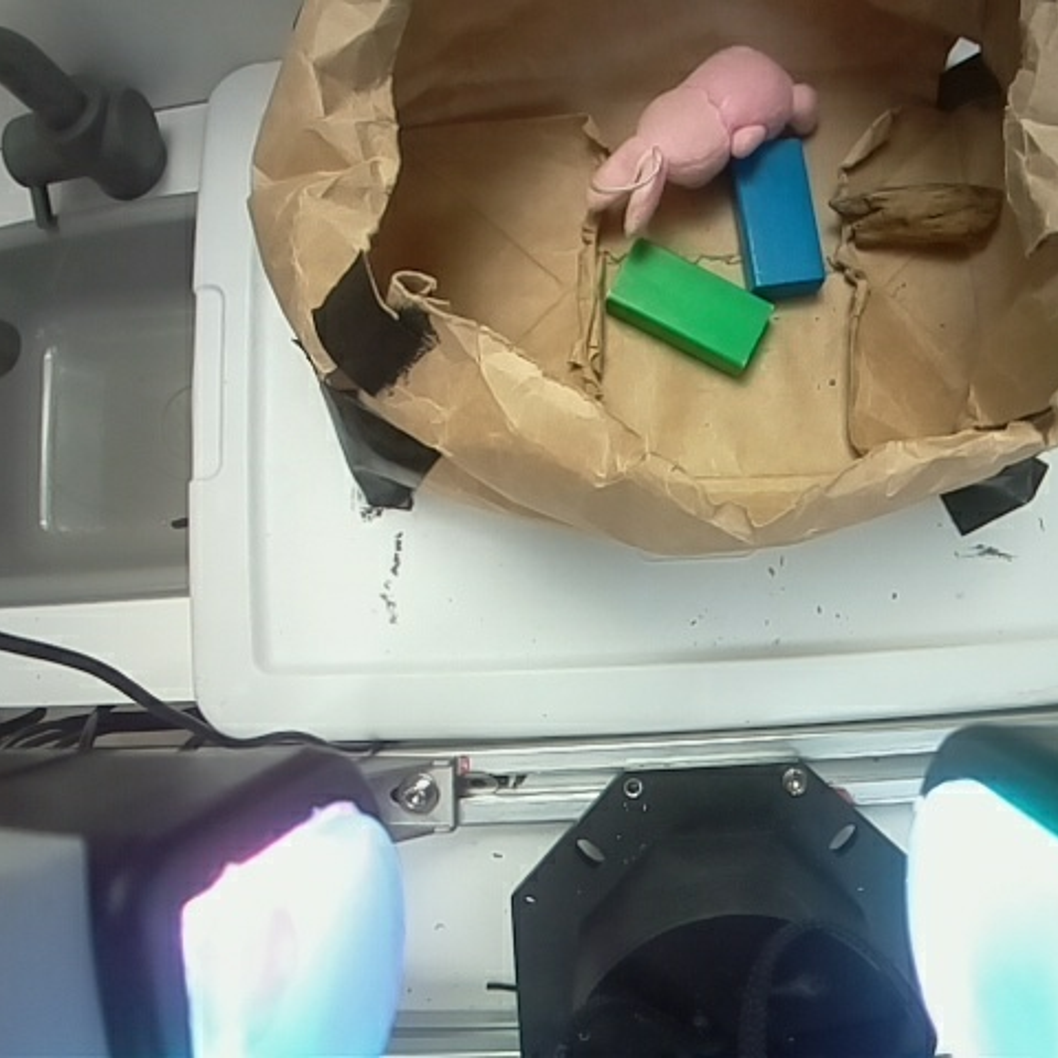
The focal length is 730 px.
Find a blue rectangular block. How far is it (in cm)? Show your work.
Position in the image: (776, 214)
Edges: (763, 145), (789, 297)
Span in pixels = √((789 − 763)² + (297 − 145)²) = 154 px
Physical span ≈ 6.2 cm
Depth = focal length × physical span / span in pixels = 730 × 6.2 / 154 = 29.4 cm
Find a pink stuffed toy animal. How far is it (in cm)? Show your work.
Position in the image: (706, 122)
Edges: (589, 198), (790, 76)
Span in pixels = √((790 − 589)² + (198 − 76)²) = 235 px
Physical span ≈ 9.2 cm
Depth = focal length × physical span / span in pixels = 730 × 9.2 / 235 = 28.6 cm
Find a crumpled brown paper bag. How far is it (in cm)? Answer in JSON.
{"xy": [620, 472], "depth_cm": 16.7}
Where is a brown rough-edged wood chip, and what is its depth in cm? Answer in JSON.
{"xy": [920, 214], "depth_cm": 27.7}
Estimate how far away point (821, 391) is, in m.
0.296
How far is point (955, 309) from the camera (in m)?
0.296
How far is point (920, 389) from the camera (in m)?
0.289
